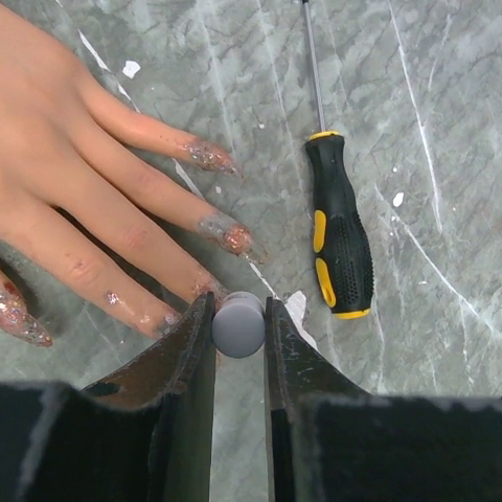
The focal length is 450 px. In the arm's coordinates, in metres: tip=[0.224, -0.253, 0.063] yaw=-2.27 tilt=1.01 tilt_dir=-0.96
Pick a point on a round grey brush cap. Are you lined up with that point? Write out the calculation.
Round grey brush cap: pixel (237, 323)
Going straight down, the gripper lands at: (245, 306)
Offset right in the image ~ -0.010 m
Offset up in the image ~ -0.004 m
Image right, in the arm's axes = (cos(yaw), sin(yaw)) = (cos(-2.27), sin(-2.27)) = (-0.644, -0.765)
Image up, in the arm's axes = (-sin(yaw), cos(yaw)) = (0.765, -0.644)
Move = offset right * image right + offset up * image up = -0.010 * (-0.644, -0.765) + (-0.004) * (0.765, -0.644) = (0.003, 0.010) m
New position = tip + move = (0.224, -0.253) + (0.003, 0.010) = (0.227, -0.243) m
Distance to move = sqrt(0.003**2 + 0.010**2) = 0.010 m
Lined up (within 0.02 m)? 0.010 < 0.02, so yes
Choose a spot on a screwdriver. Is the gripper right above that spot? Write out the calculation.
Screwdriver: pixel (343, 255)
Going straight down, the gripper lands at: (245, 306)
Offset right in the image ~ 0.055 m
Offset up in the image ~ 0.020 m
Image right, in the arm's axes = (cos(yaw), sin(yaw)) = (cos(-2.27), sin(-2.27)) = (-0.644, -0.765)
Image up, in the arm's axes = (-sin(yaw), cos(yaw)) = (0.765, -0.644)
Move = offset right * image right + offset up * image up = 0.055 * (-0.644, -0.765) + 0.020 * (0.765, -0.644) = (-0.020, -0.055) m
New position = tip + move = (0.224, -0.253) + (-0.020, -0.055) = (0.204, -0.308) m
Distance to move = sqrt((-0.020)**2 + (-0.055)**2) = 0.059 m
Lined up (within 0.02 m)? 0.059 >= 0.02, so no
